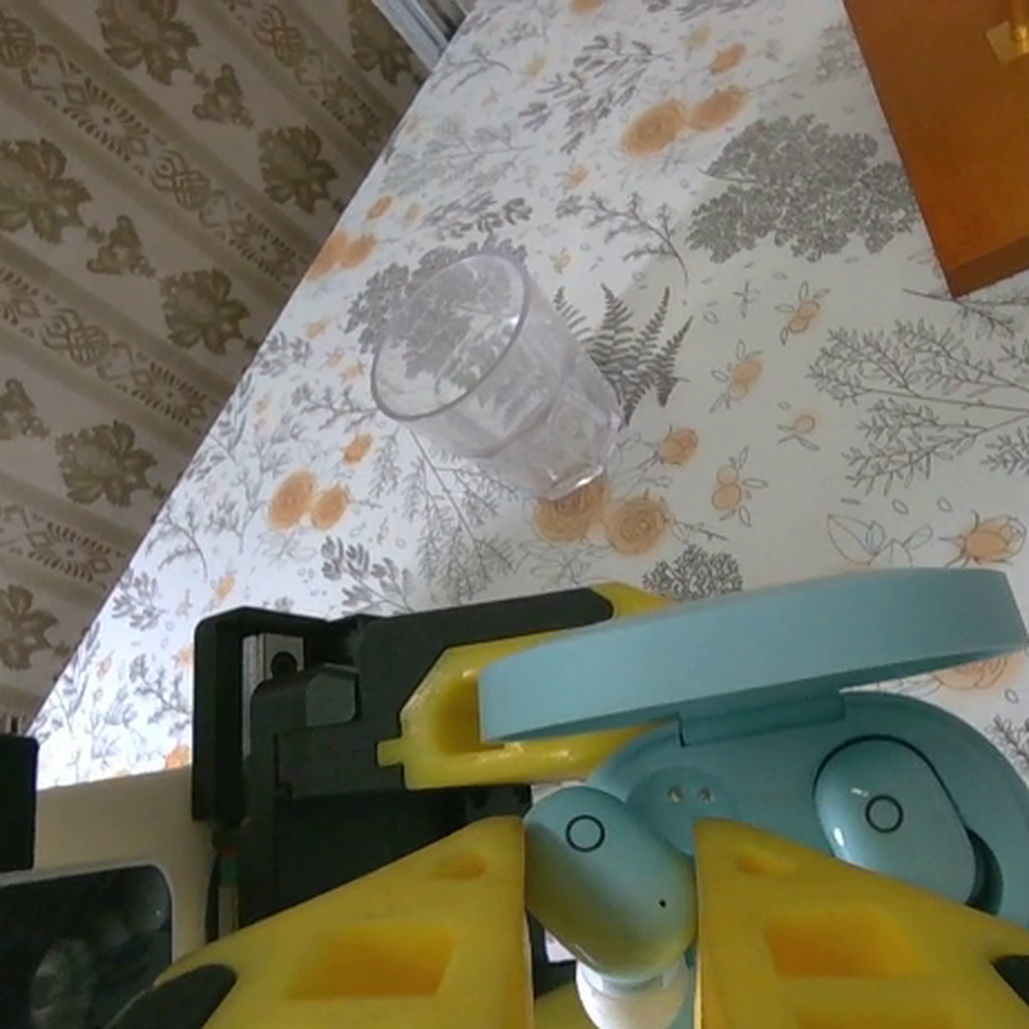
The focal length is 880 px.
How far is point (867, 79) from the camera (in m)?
0.420
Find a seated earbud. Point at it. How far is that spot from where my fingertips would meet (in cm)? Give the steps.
Where the fingertips would meet: pixel (611, 867), depth ≈ 9.3 cm
Seated earbud: pixel (889, 815), depth ≈ 9.9 cm
Forward = object depth − fingertip depth = 9.9 − 9.3 = 0.6 cm
Right of the fingertips ≈ 3.2 cm
Down from the fingertips ≈ -0.4 cm
Distance = √(forward² + right² + down²) = √(0.6² + 3.2² + (-0.4)²) = 3.3 cm
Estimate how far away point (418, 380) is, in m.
0.382
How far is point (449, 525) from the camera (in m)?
0.444
